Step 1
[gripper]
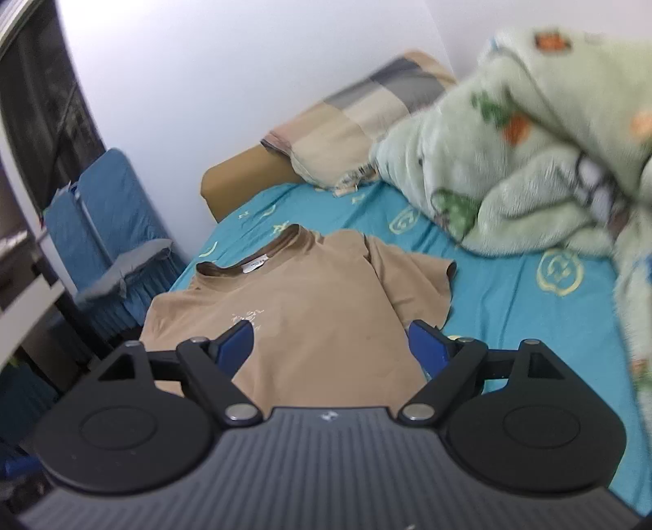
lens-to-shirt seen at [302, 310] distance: 15.3 inches
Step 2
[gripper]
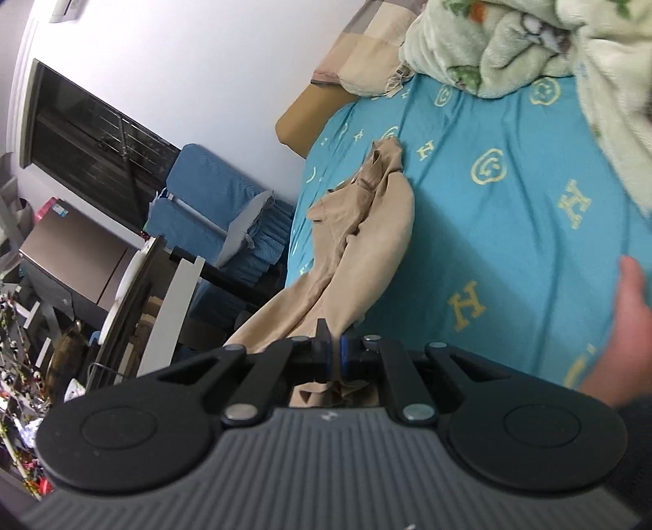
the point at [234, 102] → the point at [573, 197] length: 56.1 inches
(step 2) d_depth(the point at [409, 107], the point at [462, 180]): 10.8 inches
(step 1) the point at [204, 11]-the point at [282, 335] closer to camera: the point at [282, 335]
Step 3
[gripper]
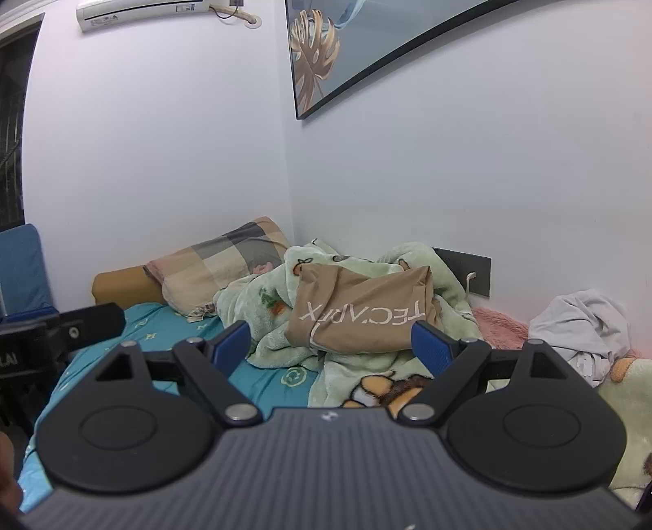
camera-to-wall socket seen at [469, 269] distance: 23.2 inches
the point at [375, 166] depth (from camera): 34.4 inches
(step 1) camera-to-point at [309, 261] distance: 19.3 inches
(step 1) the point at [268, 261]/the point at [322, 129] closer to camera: the point at [268, 261]
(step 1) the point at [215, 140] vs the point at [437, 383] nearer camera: the point at [437, 383]
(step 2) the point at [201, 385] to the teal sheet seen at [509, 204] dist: 15.9 inches
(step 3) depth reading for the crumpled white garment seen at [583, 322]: 11.5 inches
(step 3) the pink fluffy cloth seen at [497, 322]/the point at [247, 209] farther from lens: the point at [247, 209]
